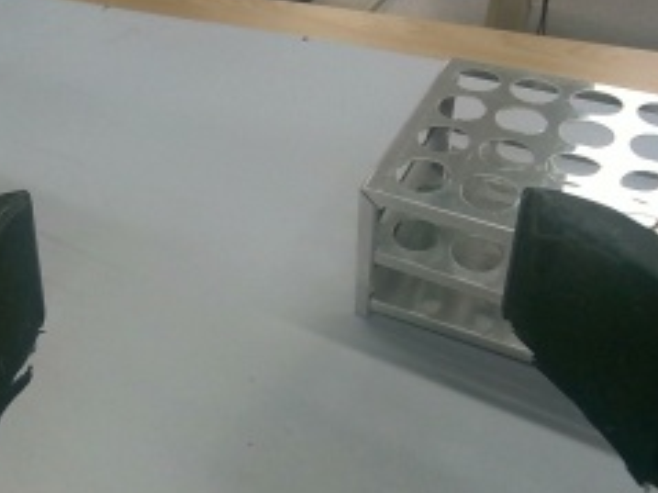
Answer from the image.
Input: I need to know which is nearer the camera, point <477, 263> or point <243, 183>.
Output: point <477, 263>
Input: Estimate how far from the lens the metal rack at <615, 161> is. Measure in centimetres. Digits only.
Output: 23.0
Input: how far away is point <312, 213> from the camera in this shot
Measure in centimetres. Digits only.
Output: 31.7
Input: Is it more than 20 centimeters from the camera to point <141, 97>? Write 1 for yes and 0 for no.
Output: 1
